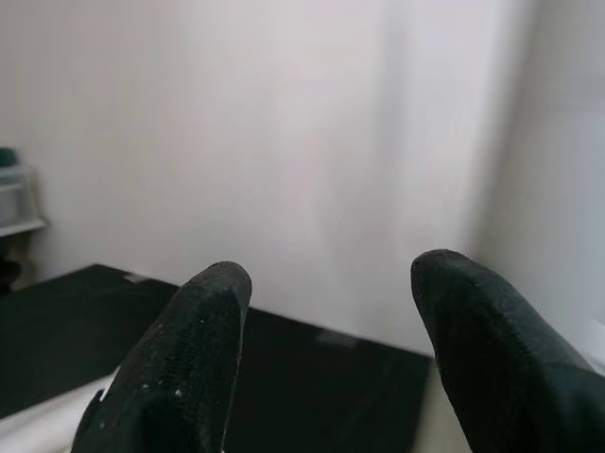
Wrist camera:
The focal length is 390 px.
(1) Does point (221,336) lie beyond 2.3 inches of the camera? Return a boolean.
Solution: True
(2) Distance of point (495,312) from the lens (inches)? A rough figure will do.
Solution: 3 inches.
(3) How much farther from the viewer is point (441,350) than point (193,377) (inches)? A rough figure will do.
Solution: 1 inch.
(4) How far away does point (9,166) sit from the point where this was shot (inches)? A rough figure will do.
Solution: 35 inches.
